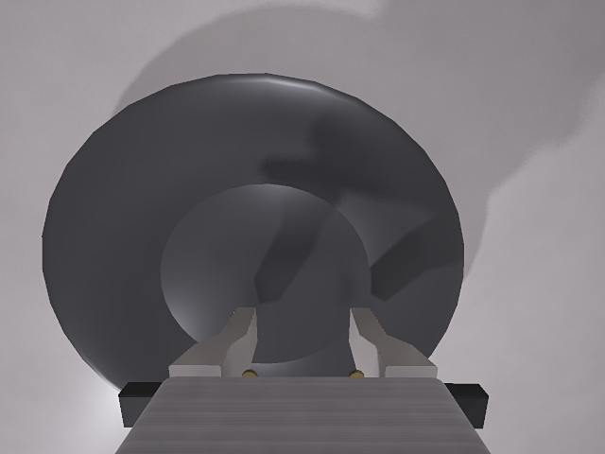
To aim at the plate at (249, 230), where should the TCP go, across and up or down?
A. right by 26mm and up by 49mm B. left by 26mm and up by 49mm C. right by 26mm and down by 49mm D. left by 26mm and down by 49mm
B
how far is pixel (580, 346) off the gripper centerline, left or right?
A. right by 189mm B. left by 189mm
A
find the forward offset of pixel (467, 219) from the fingertips along the tool axis
(in mm) Roughly is fine.
15mm.
Robot, how far up or down in your own frame do you need to shift to line up with pixel (467, 219)?
A. up by 52mm B. down by 52mm
A
